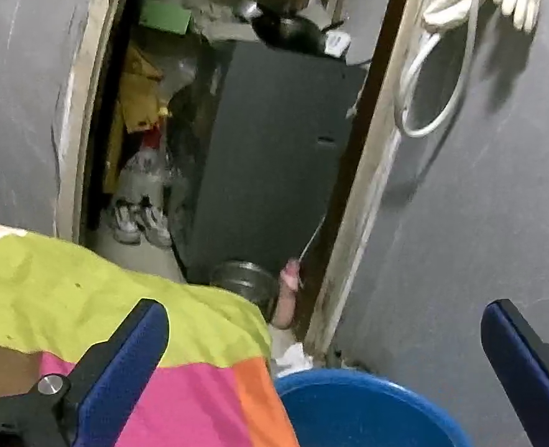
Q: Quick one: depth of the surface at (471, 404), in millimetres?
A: approximately 676 mm
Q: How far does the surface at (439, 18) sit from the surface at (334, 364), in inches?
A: approximately 37.6 in
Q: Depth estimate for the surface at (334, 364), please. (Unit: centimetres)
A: approximately 106.3 cm
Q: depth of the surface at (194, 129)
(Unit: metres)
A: approximately 1.358 m
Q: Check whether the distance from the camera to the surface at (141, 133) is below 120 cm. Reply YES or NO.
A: NO
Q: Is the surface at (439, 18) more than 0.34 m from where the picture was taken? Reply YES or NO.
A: YES
